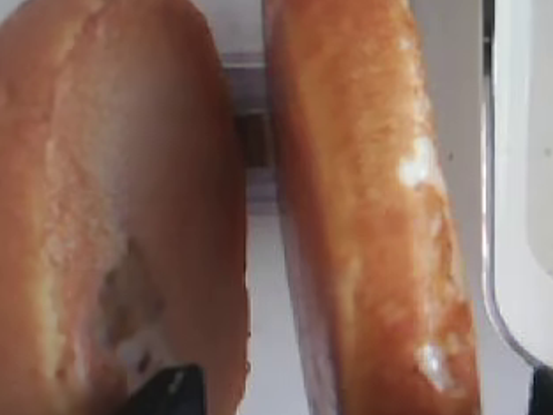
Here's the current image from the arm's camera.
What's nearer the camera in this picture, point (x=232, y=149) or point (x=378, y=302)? Point (x=378, y=302)
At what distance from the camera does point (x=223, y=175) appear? 177mm
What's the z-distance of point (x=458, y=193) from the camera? 194mm
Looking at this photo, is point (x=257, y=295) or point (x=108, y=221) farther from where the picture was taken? Point (x=257, y=295)
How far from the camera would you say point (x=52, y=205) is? 110mm
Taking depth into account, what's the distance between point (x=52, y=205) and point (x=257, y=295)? 115mm
